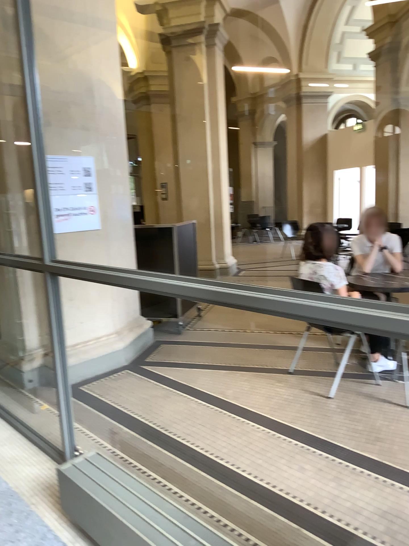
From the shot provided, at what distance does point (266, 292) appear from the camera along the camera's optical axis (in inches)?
52.3

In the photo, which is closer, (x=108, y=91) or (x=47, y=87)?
(x=47, y=87)

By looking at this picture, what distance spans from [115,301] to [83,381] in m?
0.78

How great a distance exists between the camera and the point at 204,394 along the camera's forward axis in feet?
11.0

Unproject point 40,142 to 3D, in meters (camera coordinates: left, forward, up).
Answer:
(0.81, 2.22, 0.63)

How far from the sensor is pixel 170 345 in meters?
4.47

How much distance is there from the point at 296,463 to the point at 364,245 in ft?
7.31

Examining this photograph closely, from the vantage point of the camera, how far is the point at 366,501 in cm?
214

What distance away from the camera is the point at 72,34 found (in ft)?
11.8

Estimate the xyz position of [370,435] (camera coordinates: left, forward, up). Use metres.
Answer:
(-0.98, 2.69, -0.97)

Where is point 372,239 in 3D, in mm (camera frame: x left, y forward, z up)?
(-1482, 4004, 287)

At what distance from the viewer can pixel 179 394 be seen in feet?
11.1

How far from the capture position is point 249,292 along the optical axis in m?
1.37

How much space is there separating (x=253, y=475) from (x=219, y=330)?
98.9 inches

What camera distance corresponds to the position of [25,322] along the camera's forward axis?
3715 millimetres

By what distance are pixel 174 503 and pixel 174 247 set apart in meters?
3.30

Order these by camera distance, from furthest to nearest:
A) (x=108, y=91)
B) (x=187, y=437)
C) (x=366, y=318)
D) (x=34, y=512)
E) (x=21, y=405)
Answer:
1. (x=108, y=91)
2. (x=21, y=405)
3. (x=187, y=437)
4. (x=34, y=512)
5. (x=366, y=318)

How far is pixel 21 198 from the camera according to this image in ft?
11.4

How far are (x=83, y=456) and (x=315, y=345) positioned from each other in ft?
8.99

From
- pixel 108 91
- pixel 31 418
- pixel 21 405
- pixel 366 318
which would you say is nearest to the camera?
pixel 366 318

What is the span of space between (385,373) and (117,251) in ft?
8.18

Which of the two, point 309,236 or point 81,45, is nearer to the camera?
point 309,236

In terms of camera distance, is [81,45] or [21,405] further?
[81,45]
